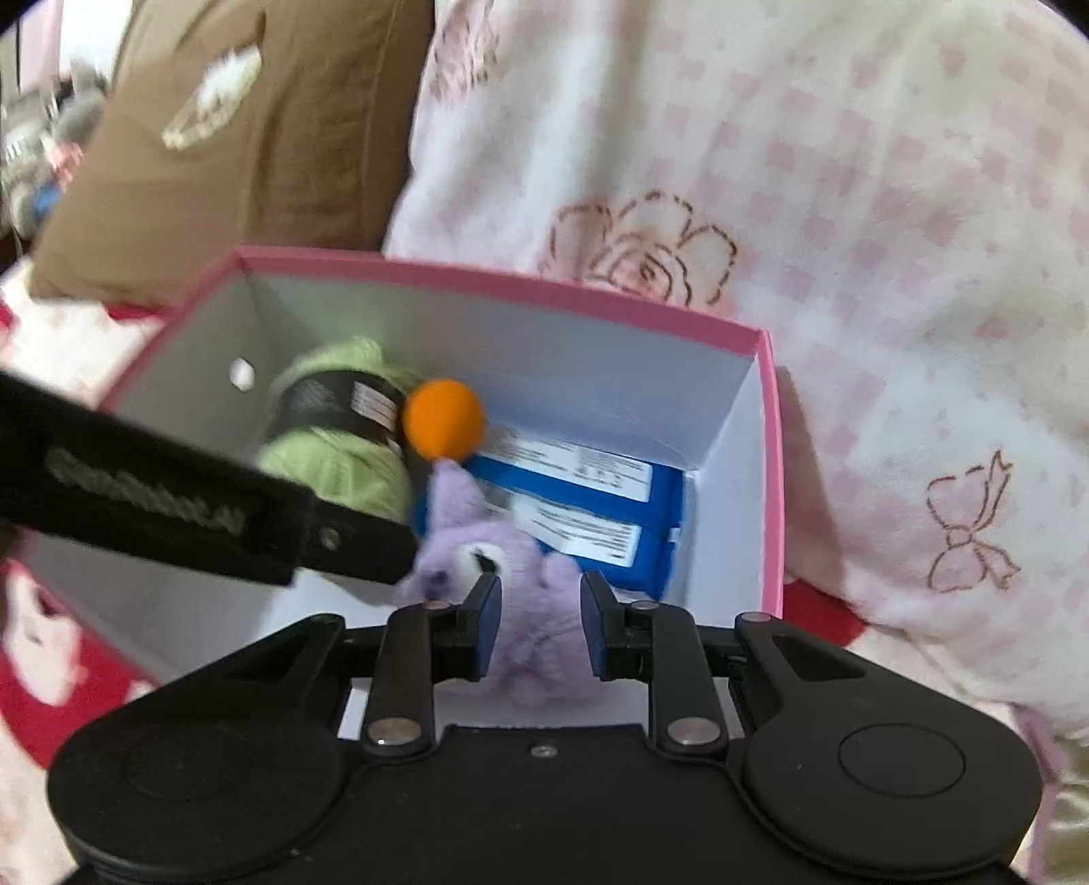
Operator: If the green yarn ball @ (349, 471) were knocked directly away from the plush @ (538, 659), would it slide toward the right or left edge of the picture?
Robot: left
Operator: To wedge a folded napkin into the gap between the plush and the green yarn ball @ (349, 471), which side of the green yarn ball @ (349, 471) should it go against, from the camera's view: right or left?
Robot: right
